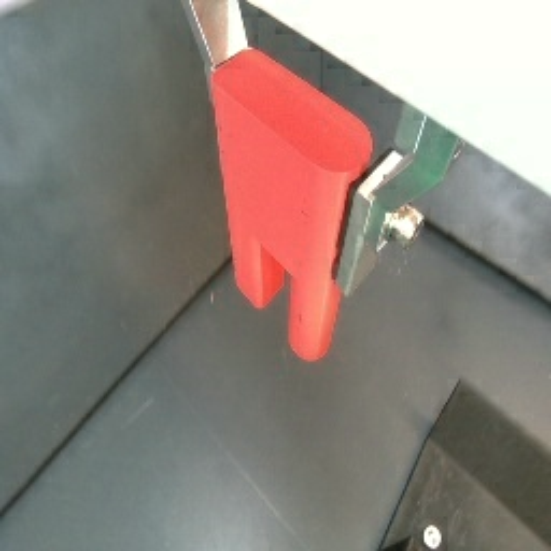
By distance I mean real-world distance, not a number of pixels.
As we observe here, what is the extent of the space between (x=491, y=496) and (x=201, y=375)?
22.2 cm

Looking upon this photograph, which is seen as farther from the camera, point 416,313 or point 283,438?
point 416,313

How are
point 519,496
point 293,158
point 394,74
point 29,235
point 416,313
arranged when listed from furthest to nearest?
point 416,313, point 29,235, point 519,496, point 293,158, point 394,74

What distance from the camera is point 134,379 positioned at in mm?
284

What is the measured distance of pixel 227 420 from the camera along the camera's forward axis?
0.871 feet

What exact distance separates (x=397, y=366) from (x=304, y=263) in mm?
179

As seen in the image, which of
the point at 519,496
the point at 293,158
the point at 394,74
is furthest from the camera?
the point at 519,496

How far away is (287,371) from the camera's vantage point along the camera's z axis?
28.2 centimetres

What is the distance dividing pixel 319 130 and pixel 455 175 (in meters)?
0.27

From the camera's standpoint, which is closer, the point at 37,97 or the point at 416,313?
the point at 37,97

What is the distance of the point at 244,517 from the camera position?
0.23 m

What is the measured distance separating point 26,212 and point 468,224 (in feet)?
1.22

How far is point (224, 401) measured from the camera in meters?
0.27

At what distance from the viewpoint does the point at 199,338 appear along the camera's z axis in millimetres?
299

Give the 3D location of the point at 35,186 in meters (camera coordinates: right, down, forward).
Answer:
(-0.170, -0.050, 0.244)

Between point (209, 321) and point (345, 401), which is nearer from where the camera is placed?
point (345, 401)

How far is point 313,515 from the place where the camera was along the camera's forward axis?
0.765 ft

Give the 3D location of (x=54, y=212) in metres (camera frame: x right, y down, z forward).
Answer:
(-0.160, -0.037, 0.250)

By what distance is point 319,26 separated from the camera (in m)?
0.08

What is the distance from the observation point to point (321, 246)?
126 millimetres

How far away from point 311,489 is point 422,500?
76 millimetres

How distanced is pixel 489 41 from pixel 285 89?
7.6 cm

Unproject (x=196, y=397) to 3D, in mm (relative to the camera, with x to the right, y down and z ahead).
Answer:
(-59, 73, 275)
